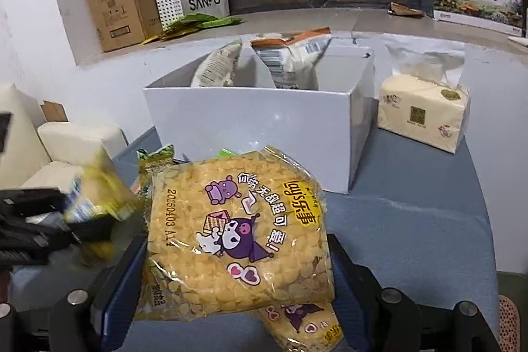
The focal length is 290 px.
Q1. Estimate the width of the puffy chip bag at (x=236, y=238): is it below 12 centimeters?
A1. Yep.

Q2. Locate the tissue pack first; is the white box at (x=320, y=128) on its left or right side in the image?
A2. Left.

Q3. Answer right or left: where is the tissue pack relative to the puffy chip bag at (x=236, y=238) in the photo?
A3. Right.

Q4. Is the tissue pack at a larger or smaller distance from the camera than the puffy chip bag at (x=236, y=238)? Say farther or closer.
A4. Farther.

